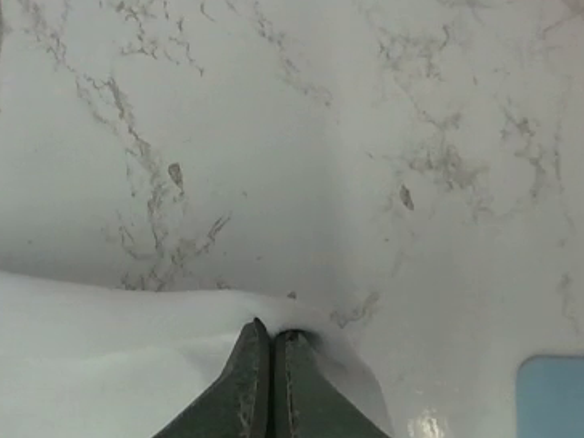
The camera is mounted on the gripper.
pixel (90, 121) z distance from camera	36.7cm
estimated depth of pixel (456, 24)	35.5cm
deeper object, pixel (18, 198) vs pixel (408, 429)	pixel (18, 198)
lens-to-pixel (536, 331) distance	31.6cm
distance from camera to pixel (151, 421)	31.4cm
direct distance pixel (151, 421)–pixel (408, 429)	13.1cm
pixel (552, 320) distance to camera	31.6cm
